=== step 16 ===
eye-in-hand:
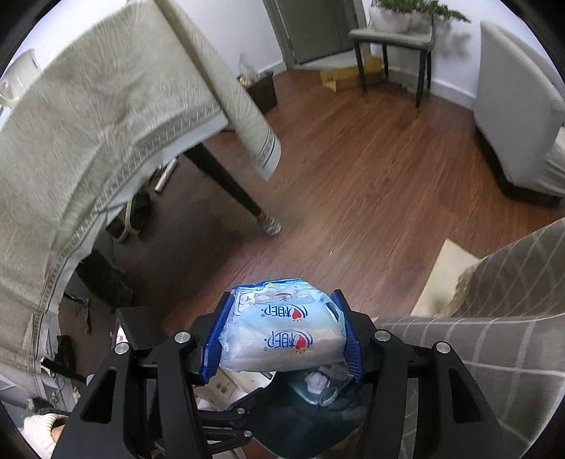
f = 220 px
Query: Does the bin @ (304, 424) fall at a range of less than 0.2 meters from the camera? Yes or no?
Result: No
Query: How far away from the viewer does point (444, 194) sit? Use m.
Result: 0.598 meters
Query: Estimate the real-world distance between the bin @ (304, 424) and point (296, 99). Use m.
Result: 1.542 meters
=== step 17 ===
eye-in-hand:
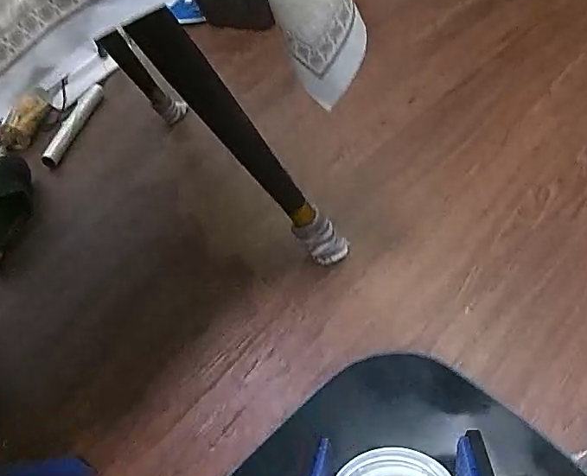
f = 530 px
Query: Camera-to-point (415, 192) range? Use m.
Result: 0.741 meters
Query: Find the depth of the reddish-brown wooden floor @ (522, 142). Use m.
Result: 0.738 meters
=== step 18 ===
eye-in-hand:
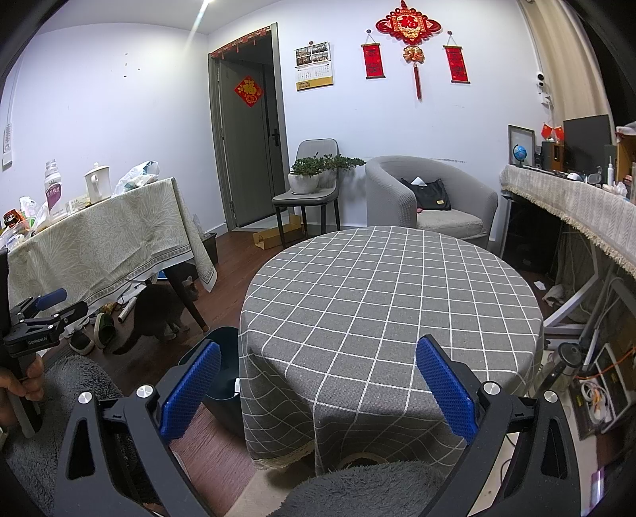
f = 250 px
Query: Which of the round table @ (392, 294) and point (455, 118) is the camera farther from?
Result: Point (455, 118)
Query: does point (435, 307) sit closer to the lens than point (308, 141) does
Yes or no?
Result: Yes
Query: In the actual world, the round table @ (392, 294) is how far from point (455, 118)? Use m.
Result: 1.664 meters
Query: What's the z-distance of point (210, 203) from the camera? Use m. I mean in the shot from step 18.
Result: 2.283 meters
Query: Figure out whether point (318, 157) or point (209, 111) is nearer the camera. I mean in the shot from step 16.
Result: Point (209, 111)
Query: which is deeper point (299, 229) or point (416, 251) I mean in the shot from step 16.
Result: Point (299, 229)
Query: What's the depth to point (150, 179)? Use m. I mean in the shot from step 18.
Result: 0.749 meters
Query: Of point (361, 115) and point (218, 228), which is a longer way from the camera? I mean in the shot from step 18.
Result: Point (218, 228)
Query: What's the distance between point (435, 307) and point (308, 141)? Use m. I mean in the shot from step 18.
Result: 1.815 meters
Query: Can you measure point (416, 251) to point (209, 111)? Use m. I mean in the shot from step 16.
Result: 0.615 meters
